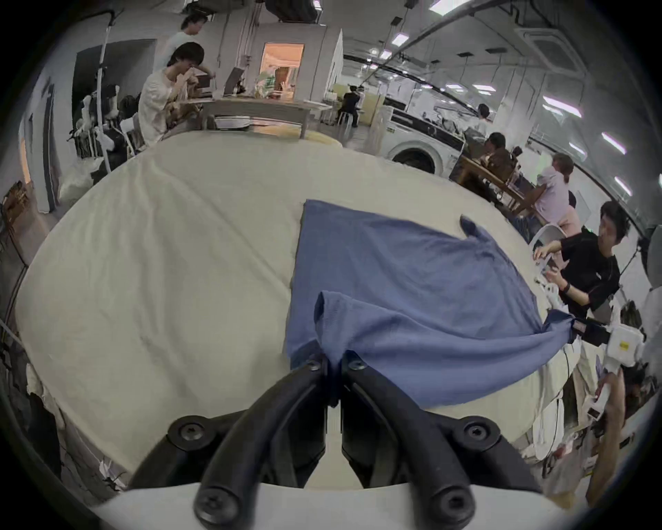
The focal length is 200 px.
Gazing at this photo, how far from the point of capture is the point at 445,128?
118.8 centimetres

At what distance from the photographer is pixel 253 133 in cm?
78.9

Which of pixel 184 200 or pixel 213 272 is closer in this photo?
pixel 213 272

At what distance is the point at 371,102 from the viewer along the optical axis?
513.5cm

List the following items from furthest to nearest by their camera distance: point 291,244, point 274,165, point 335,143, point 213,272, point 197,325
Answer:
point 335,143 → point 274,165 → point 291,244 → point 213,272 → point 197,325

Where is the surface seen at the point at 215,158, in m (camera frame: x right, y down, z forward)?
(-0.357, -0.331, 0.480)

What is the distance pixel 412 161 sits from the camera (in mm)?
1192

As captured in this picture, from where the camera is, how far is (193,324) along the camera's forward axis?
184mm

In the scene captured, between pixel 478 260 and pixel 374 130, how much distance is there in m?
1.26

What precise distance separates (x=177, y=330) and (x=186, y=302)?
0.04m

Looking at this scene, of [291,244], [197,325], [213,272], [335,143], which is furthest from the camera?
[335,143]

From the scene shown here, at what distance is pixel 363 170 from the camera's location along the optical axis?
644 mm

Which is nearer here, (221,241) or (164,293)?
(164,293)

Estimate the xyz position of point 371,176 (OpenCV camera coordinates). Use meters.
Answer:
(0.136, -0.302, 0.618)

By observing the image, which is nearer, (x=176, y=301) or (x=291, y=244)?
(x=176, y=301)

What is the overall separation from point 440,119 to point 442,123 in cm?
4.1

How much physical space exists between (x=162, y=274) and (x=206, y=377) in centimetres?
15.9

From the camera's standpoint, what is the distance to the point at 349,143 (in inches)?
142.61

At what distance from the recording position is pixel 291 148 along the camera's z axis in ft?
2.19

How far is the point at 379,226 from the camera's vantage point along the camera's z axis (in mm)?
389

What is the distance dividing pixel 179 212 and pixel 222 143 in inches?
20.12

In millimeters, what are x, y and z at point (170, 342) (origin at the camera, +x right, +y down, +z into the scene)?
(-180, 86, 161)

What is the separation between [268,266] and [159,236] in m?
0.21
